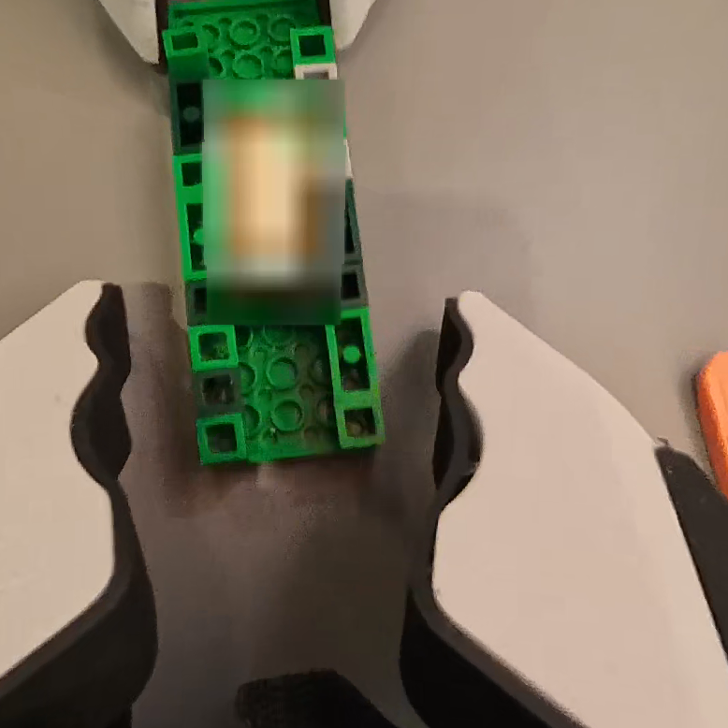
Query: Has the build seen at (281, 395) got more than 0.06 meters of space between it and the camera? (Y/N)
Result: Y
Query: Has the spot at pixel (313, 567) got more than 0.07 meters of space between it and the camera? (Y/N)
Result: Y
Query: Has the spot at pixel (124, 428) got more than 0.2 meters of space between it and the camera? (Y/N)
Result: N
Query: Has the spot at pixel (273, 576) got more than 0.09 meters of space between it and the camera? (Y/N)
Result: Y
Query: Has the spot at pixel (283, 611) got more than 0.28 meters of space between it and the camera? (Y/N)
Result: N
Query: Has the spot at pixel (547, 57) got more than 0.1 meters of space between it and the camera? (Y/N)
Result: Y
